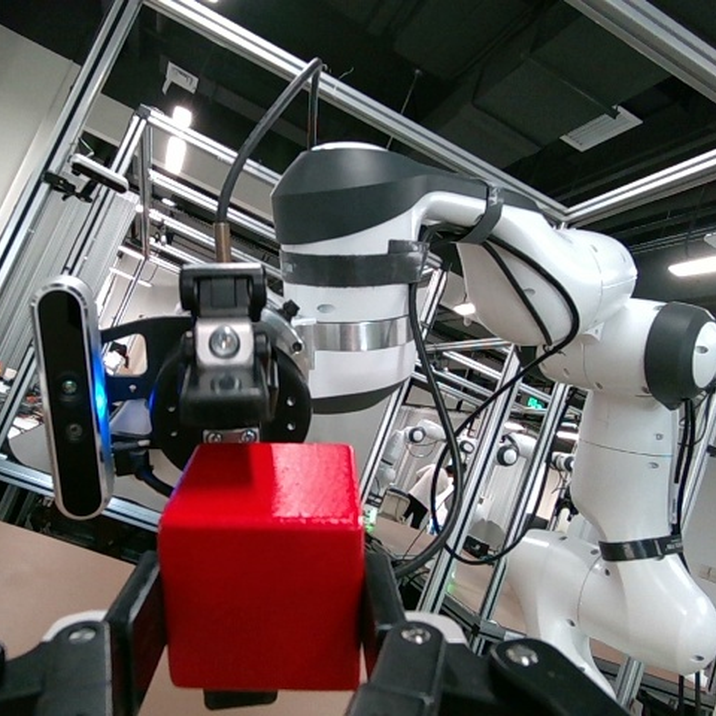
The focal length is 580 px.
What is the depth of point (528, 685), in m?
0.097
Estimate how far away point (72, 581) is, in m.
1.029
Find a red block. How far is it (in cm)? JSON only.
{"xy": [260, 525], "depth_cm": 13.8}
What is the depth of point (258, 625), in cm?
14.1
